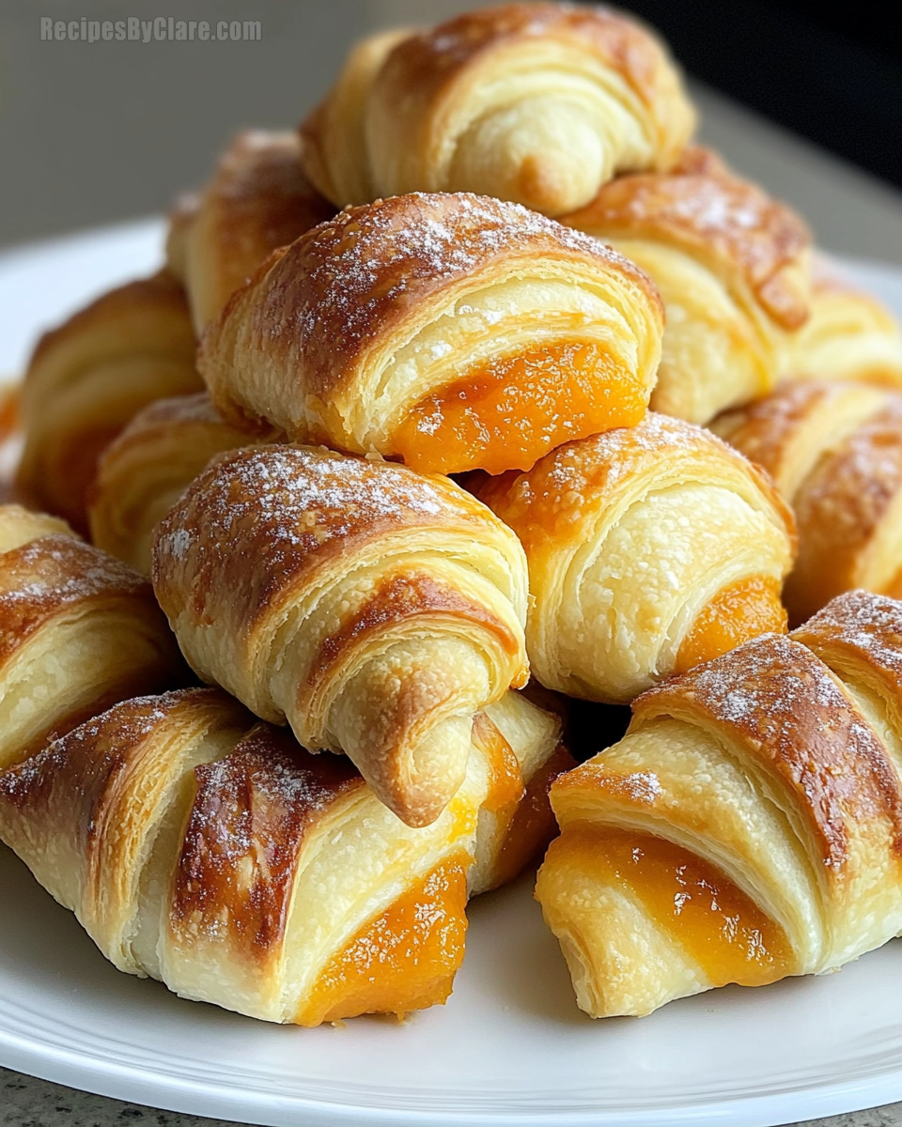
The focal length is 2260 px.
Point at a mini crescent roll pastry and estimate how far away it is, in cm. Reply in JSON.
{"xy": [439, 337], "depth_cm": 34.2}
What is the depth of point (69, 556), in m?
0.369
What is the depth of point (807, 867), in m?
0.325
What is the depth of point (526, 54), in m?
0.406
